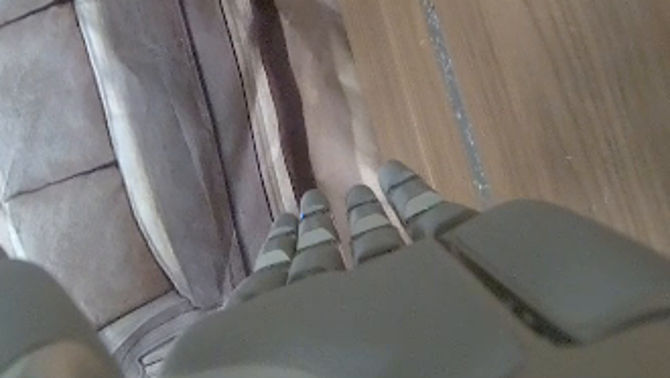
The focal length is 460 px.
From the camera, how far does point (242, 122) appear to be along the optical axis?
0.552 meters

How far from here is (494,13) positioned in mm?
239

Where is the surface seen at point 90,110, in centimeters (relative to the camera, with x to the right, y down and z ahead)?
(-29.0, -8.5, 49.4)

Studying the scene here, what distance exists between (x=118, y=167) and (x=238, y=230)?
0.164 m

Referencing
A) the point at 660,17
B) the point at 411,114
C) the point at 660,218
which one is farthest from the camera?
the point at 411,114

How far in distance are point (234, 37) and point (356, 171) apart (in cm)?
21.4

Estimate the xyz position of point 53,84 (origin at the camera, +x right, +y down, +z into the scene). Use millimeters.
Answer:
(-337, -115, 492)

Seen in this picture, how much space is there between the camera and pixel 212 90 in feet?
1.749

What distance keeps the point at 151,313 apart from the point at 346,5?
41.5cm

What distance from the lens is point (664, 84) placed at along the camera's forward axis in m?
0.159

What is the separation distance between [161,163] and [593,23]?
17.62 inches

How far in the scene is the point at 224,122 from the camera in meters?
0.543

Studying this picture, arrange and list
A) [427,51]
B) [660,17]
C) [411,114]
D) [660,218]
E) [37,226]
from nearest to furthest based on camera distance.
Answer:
[660,17], [660,218], [427,51], [411,114], [37,226]

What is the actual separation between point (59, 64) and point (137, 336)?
0.317 meters

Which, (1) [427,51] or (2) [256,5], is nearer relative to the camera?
(1) [427,51]

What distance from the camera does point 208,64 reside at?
0.530m

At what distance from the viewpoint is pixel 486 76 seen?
0.267 m

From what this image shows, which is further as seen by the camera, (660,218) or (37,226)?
(37,226)

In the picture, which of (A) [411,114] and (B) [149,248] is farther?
(B) [149,248]

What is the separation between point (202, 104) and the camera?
52.9cm

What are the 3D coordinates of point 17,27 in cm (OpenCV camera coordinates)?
(-37.6, -17.6, 47.7)

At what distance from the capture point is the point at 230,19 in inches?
21.02

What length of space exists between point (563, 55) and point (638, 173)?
51 mm
